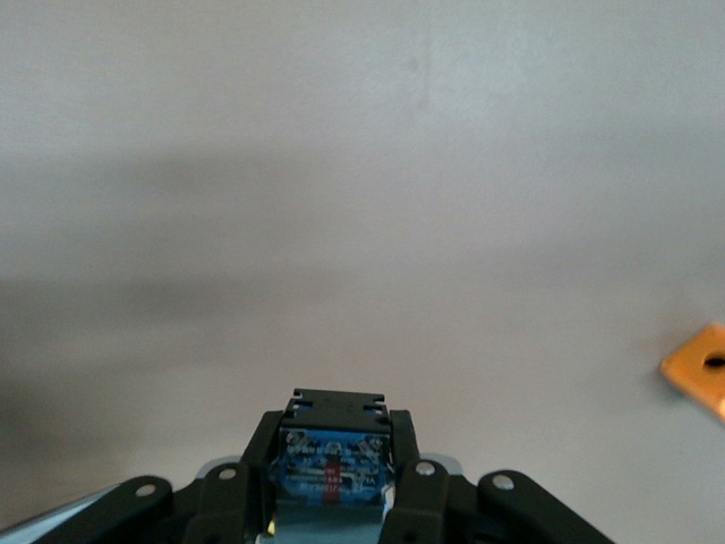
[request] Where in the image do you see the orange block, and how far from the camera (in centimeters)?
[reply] (x=699, y=374), 44.1 centimetres
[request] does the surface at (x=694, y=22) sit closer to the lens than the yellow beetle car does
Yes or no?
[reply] Not in view.
